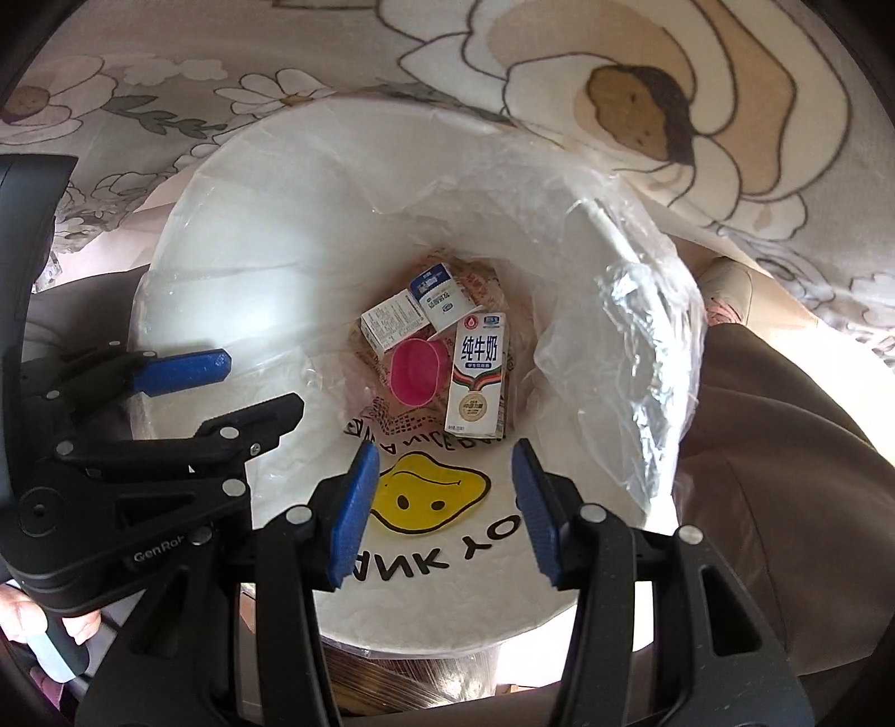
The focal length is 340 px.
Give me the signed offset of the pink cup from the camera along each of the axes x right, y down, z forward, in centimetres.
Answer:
-2.6, 0.6, 35.0
